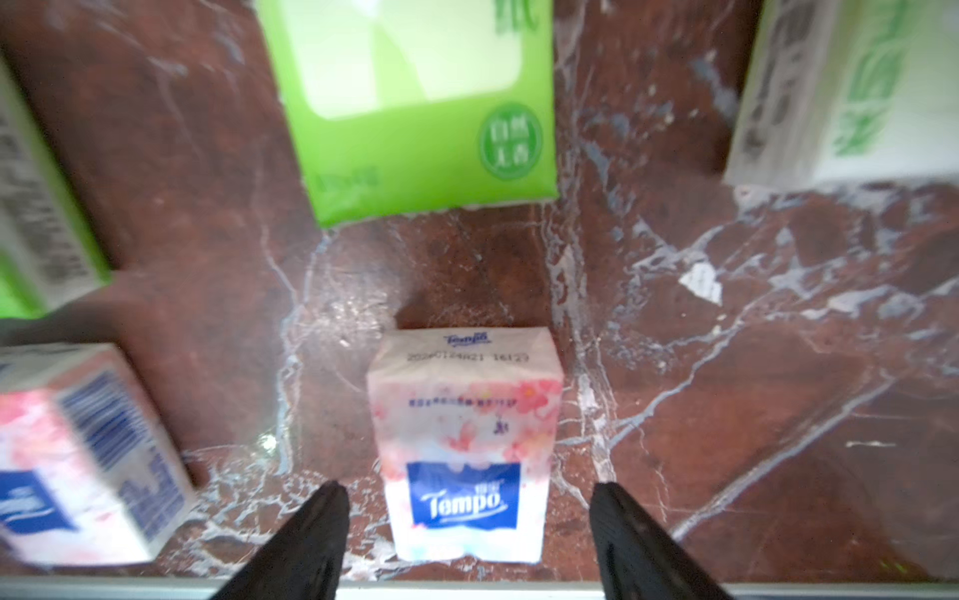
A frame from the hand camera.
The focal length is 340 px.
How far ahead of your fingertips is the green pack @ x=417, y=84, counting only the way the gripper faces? Counting only the direction the gripper points, the green pack @ x=417, y=84 is ahead of the jaw tips by 0.8 cm.
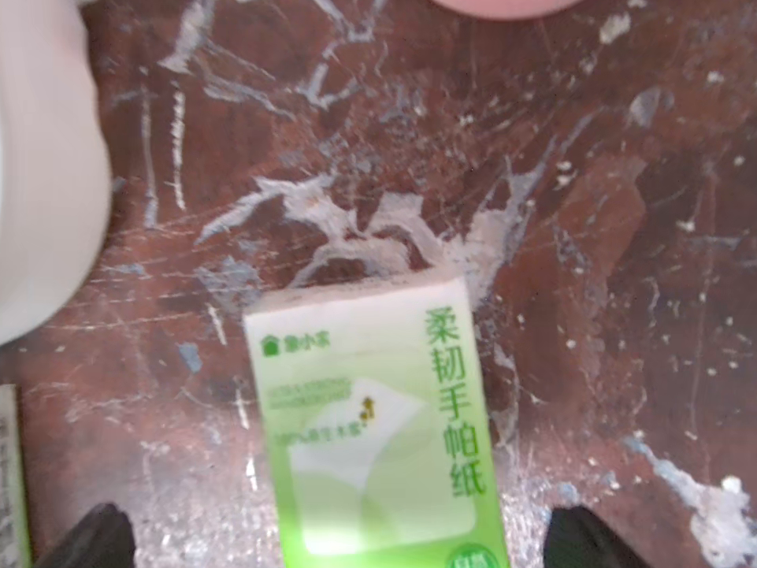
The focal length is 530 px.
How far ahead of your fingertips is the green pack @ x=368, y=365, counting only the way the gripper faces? Counting only the direction the gripper points, the green pack @ x=368, y=365 is ahead of the jaw tips by 3.3 cm.
